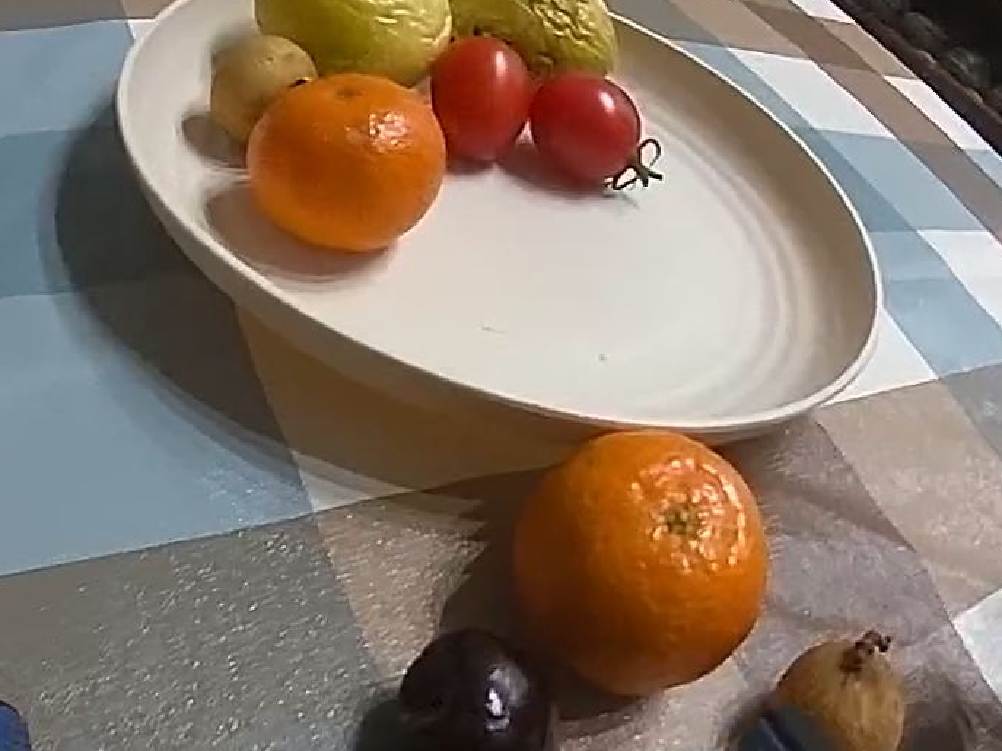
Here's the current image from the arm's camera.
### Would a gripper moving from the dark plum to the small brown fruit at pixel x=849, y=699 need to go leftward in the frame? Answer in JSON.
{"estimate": "no"}

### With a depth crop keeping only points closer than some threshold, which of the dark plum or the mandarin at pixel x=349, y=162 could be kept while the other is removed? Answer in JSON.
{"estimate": "the dark plum"}

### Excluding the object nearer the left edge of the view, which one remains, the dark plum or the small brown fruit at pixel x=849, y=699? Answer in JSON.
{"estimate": "the small brown fruit"}

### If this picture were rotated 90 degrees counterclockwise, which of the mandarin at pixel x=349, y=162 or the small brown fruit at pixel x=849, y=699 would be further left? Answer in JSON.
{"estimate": "the mandarin"}

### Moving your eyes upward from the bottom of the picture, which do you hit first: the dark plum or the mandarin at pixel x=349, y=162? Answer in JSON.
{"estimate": "the dark plum"}

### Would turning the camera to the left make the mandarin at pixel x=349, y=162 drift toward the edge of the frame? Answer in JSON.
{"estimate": "no"}

